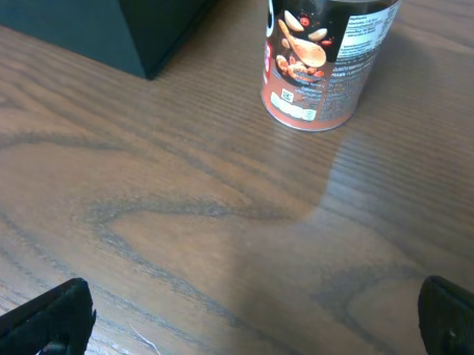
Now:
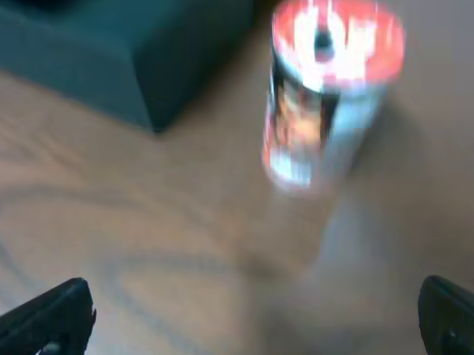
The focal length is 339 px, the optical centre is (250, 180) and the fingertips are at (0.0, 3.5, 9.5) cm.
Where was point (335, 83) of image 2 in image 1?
out of view
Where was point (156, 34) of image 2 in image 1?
out of view
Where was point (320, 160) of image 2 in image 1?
[326, 90]
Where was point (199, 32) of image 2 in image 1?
out of view
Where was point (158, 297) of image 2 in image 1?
[158, 244]
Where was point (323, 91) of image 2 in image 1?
out of view
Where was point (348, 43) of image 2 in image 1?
out of view
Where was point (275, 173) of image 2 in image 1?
[276, 109]
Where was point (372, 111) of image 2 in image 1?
[387, 23]
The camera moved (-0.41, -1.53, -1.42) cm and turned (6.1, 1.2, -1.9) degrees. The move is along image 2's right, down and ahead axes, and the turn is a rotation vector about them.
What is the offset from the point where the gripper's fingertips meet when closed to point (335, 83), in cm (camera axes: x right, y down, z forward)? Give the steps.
Same point in image 1: out of view, so can't triangulate
Depth ≈ 16.0 cm
Right of the camera = (x − centre x) × depth ÷ focal length = (335 − 250) × 16.0 ÷ 339 = 4.0 cm
Down from the camera = (y − centre y) × depth ÷ focal length = (83 − 180) × 16.0 ÷ 339 = -4.6 cm
Offset = (right, down, depth) − fingertips = (4.0, -4.6, 16.0) − (0.0, 3.5, 9.5) = (4.0, -8.1, 6.5) cm
Would the fingertips close on that exact spot? no
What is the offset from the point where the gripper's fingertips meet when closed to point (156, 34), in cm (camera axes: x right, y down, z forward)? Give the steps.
Same point in image 1: out of view, so can't triangulate
Depth ≈ 20.3 cm
Right of the camera = (x − centre x) × depth ÷ focal length = (156 − 250) × 20.3 ÷ 339 = -5.6 cm
Down from the camera = (y − centre y) × depth ÷ focal length = (34 − 180) × 20.3 ÷ 339 = -8.7 cm
Offset = (right, down, depth) − fingertips = (-5.6, -8.7, 20.3) − (0.0, 3.5, 9.5) = (-5.6, -12.2, 10.8) cm
Would the fingertips close on that exact spot? no
